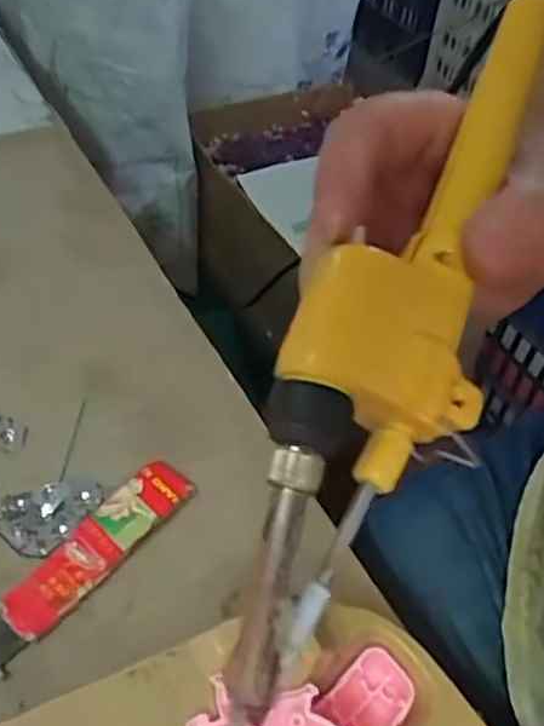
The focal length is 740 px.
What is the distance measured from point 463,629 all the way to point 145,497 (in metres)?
0.170

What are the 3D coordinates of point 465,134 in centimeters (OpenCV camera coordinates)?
(5.4, -6.4, 20.8)

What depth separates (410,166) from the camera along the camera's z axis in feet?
0.686

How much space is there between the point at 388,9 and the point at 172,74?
86.2cm

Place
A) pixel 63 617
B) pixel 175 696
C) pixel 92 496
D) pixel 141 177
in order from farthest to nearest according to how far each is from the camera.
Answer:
1. pixel 141 177
2. pixel 92 496
3. pixel 63 617
4. pixel 175 696

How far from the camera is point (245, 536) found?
303mm

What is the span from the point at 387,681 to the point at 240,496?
99 millimetres

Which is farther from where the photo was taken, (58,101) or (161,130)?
(161,130)

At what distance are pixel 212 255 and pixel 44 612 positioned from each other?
548 millimetres

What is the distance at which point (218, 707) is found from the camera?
20.8 centimetres

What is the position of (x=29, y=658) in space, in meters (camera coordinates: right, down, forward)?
(-0.085, 0.103, 0.261)

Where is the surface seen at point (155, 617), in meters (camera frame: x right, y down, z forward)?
(-0.043, 0.094, 0.277)

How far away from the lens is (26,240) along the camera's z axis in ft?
1.334

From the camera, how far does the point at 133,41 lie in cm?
65.3

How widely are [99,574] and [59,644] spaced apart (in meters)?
0.027

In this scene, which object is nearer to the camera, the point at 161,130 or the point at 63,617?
the point at 63,617

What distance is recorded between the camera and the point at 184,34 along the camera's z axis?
0.668 meters

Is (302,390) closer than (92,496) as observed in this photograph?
Yes

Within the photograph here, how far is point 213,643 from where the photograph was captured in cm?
21.9

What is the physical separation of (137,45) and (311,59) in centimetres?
33.1

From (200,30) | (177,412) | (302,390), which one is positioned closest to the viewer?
(302,390)

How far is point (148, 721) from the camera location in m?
0.207

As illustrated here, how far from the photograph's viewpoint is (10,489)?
304mm
